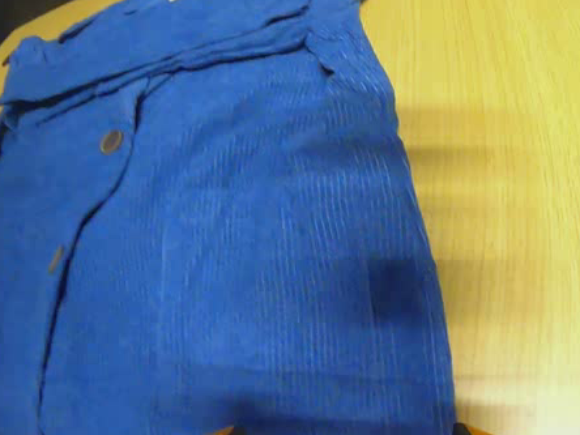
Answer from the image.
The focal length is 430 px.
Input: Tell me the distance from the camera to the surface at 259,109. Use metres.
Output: ~0.282 m
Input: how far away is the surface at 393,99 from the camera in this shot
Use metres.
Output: ~0.258 m
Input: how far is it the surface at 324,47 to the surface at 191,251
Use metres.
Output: ~0.194 m
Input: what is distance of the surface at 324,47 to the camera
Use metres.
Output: ~0.294 m
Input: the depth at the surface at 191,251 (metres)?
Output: ~0.239 m
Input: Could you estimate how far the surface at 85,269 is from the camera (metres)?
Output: ~0.259 m
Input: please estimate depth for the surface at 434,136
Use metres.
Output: ~0.241 m
